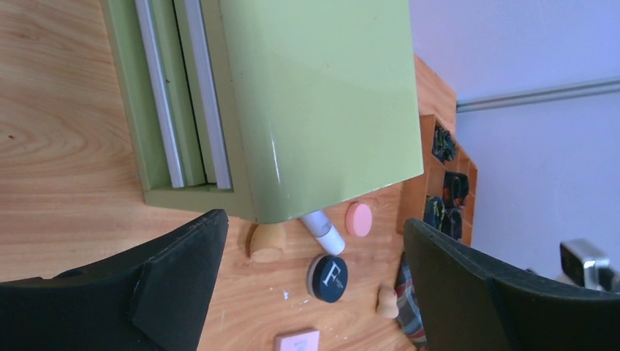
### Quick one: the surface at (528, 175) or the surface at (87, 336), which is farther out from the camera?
The surface at (528, 175)

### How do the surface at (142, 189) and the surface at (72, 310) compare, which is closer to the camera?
The surface at (72, 310)

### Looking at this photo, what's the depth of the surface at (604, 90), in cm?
74.3 centimeters

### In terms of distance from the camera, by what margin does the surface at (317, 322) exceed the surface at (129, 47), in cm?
20.3 centimeters

